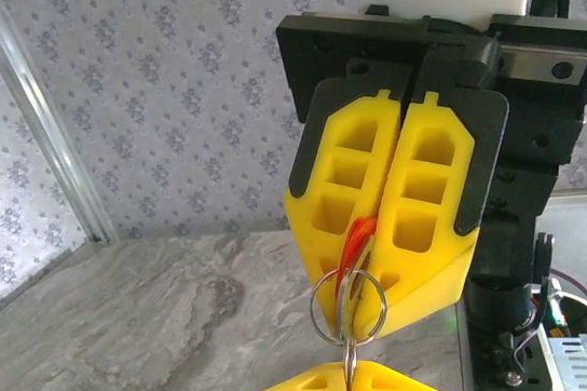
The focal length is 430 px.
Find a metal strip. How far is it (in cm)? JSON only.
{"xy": [8, 51], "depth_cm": 73.3}
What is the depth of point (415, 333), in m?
0.480
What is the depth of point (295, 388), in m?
0.077
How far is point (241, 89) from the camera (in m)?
0.721
